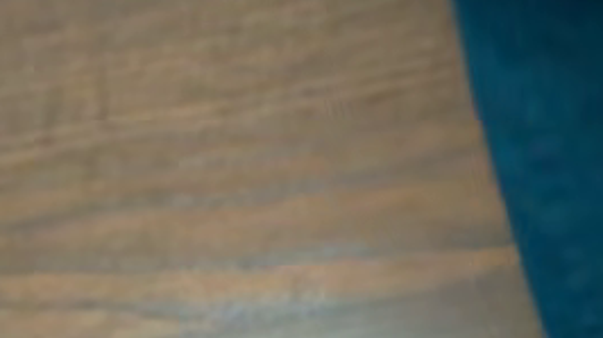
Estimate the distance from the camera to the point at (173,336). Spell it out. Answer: two hundred ninety millimetres
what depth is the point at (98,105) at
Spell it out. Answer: three hundred millimetres
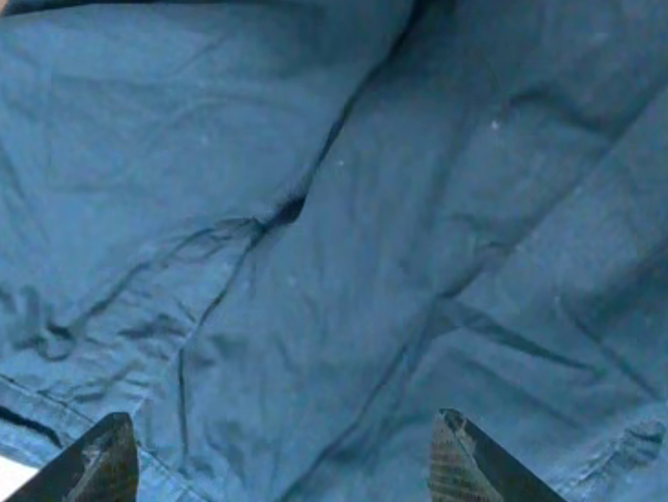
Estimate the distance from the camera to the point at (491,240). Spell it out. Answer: three hundred twenty-four millimetres
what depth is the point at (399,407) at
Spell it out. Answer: three hundred thirty-seven millimetres
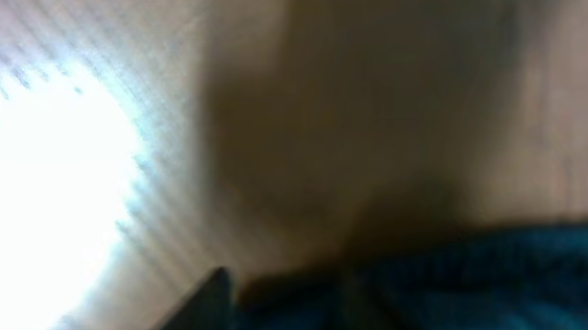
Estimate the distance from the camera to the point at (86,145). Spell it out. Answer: one hundred thirteen millimetres
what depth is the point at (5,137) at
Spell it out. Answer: one hundred five millimetres
